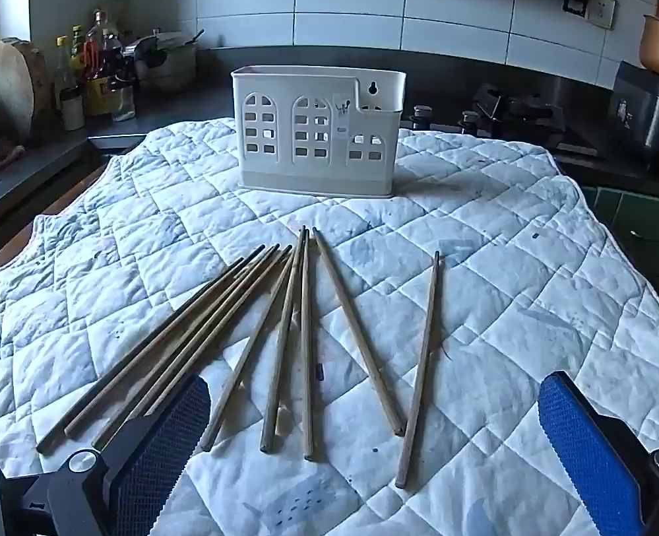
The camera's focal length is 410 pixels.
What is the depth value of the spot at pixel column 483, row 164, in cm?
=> 57.5 cm
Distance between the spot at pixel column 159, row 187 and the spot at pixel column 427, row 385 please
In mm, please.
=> 427 mm
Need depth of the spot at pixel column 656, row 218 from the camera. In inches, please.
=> 27.9 in
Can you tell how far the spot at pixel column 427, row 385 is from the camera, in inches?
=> 10.1 in
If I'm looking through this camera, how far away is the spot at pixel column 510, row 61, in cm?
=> 104.5 cm
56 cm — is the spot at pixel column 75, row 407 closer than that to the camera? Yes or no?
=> Yes
